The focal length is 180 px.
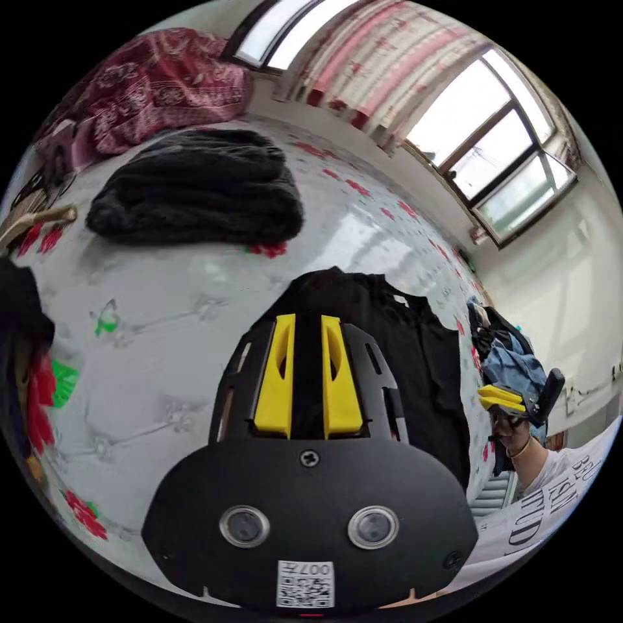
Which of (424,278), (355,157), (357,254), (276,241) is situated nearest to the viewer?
(276,241)

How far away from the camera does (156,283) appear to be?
0.25 m

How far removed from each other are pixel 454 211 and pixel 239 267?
2.75 meters

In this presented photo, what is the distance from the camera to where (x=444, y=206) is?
1714mm

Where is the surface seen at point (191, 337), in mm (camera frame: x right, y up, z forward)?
(-192, -30, 248)

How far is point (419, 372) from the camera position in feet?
1.48

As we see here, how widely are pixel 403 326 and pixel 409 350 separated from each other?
0.07 meters

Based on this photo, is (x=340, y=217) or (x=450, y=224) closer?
(x=340, y=217)

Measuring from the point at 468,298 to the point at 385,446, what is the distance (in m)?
1.70

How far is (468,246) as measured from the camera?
81.27 inches

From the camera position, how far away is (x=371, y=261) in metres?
0.59

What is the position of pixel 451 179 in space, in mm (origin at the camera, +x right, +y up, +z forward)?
(1838, 1851, 1578)

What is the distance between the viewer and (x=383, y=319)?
0.47 m

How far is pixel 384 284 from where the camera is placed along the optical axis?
0.53 meters

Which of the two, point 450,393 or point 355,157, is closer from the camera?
point 450,393

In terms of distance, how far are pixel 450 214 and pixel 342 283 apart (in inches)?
100.69

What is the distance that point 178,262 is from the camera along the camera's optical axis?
28.3 centimetres

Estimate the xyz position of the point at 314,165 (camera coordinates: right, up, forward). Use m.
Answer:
(0.004, 0.917, 0.870)

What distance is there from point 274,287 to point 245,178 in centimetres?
23.8

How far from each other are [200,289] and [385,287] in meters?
0.48

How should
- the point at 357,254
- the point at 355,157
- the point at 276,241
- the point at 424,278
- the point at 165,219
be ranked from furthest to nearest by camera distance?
the point at 355,157, the point at 424,278, the point at 357,254, the point at 276,241, the point at 165,219

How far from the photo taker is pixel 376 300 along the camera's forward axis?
481 millimetres

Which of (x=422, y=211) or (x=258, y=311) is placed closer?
(x=258, y=311)
